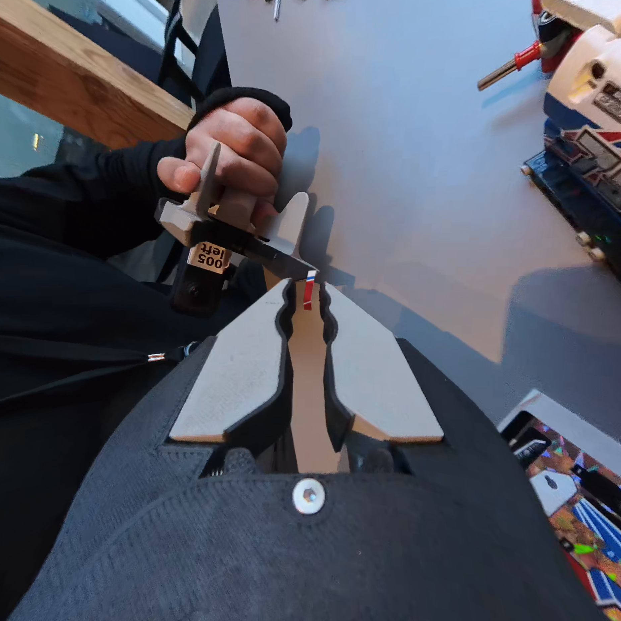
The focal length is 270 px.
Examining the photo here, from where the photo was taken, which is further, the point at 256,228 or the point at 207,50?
the point at 207,50

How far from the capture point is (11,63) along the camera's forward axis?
63.3 cm

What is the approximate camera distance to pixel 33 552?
196 millimetres

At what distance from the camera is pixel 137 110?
77.2cm

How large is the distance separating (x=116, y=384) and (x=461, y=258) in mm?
311

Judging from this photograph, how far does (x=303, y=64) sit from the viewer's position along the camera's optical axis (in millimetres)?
278

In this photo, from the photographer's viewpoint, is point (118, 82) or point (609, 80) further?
point (118, 82)

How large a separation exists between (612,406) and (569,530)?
4.8 cm

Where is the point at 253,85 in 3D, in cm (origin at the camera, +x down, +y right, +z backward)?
(-29.4, -7.4, -35.3)

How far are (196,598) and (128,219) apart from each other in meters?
0.441

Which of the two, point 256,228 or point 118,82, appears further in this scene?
point 118,82

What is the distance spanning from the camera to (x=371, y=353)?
8.9 centimetres

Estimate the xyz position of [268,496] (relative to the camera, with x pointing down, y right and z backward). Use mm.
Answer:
(34, -8, -50)

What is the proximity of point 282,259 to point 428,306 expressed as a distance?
3.77 inches

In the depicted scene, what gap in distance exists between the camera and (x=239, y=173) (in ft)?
0.609

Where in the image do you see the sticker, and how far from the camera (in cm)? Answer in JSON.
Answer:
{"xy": [308, 289], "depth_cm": 15.8}

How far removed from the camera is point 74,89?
2.301ft

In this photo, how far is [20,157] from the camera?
10.043ft
